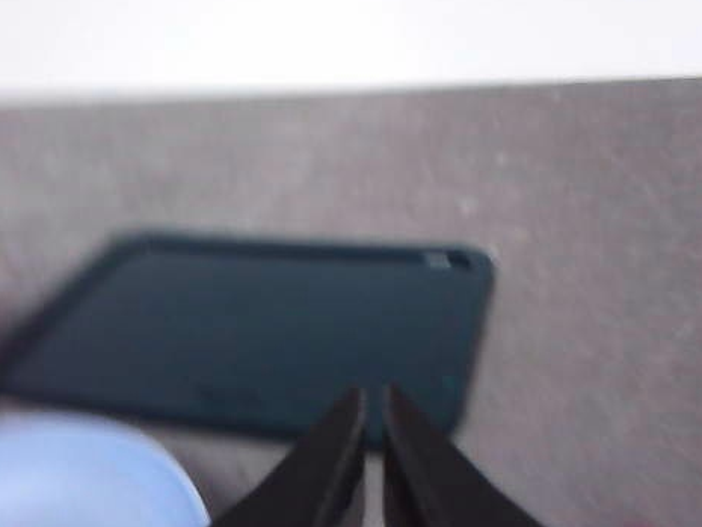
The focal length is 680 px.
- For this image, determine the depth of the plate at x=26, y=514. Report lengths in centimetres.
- Roughly 29.7 cm
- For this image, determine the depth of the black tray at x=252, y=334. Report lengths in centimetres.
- Roughly 37.2 cm
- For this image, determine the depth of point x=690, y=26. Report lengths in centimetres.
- Roughly 63.8 cm
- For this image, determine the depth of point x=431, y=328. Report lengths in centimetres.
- Roughly 35.8 cm
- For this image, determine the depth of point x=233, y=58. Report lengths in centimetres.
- Roughly 78.1 cm
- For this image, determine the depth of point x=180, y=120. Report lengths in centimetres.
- Roughly 73.0 cm
